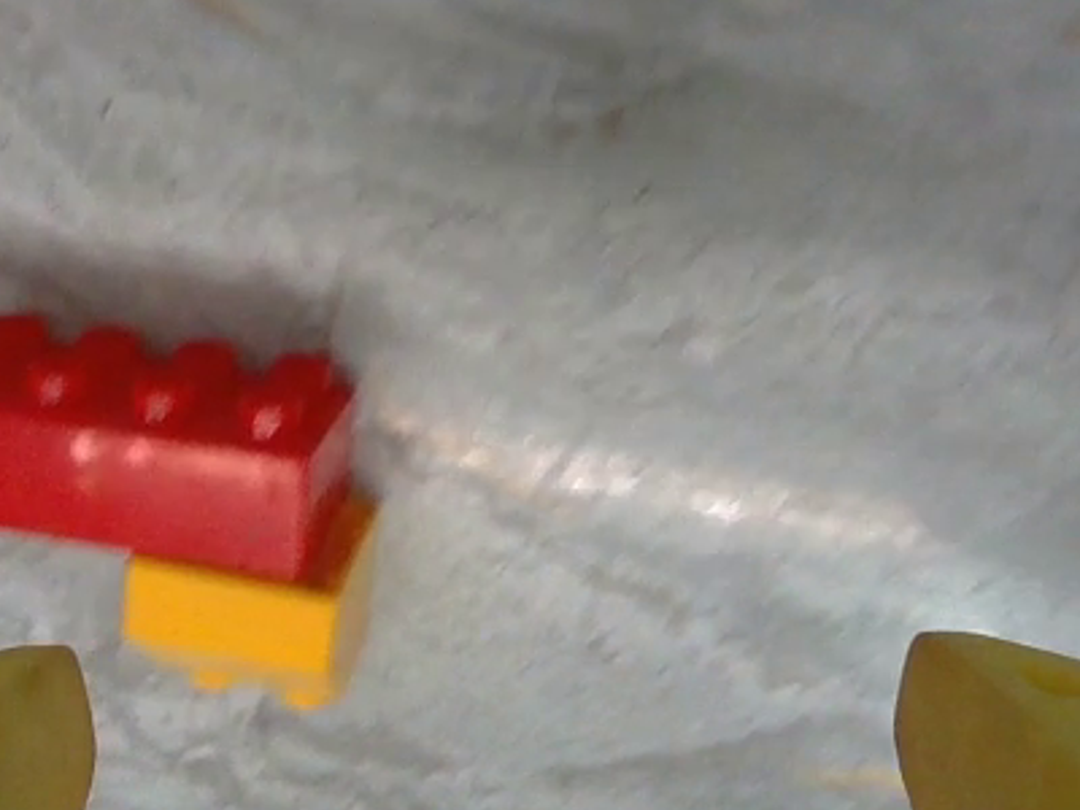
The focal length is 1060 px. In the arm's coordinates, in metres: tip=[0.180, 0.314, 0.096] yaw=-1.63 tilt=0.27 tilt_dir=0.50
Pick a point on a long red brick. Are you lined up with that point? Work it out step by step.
Long red brick: at (117, 441)
Going straight down, the gripper lands at: (563, 410)
Error right in the picture ≈ -0.059 m
Error up in the picture ≈ 0.004 m
Picture right, in the arm's axes = (cos(yaw), sin(yaw)) = (cos(-1.63), sin(-1.63)) = (-0.059, -0.998)
Picture up, in the arm's axes = (-sin(yaw), cos(yaw)) = (0.998, -0.059)
Move = error right × picture right + error up × picture up = -0.059 × (-0.059, -0.998) + 0.004 × (0.998, -0.059) = (0.007, 0.059) m
New position = tip + move = (0.180, 0.314) + (0.007, 0.059) = (0.187, 0.373) m
Length of the move = √(0.007² + 0.059²) = 0.059 m
Lined up (within 0.02 m)? 0.059 ≥ 0.02, so no
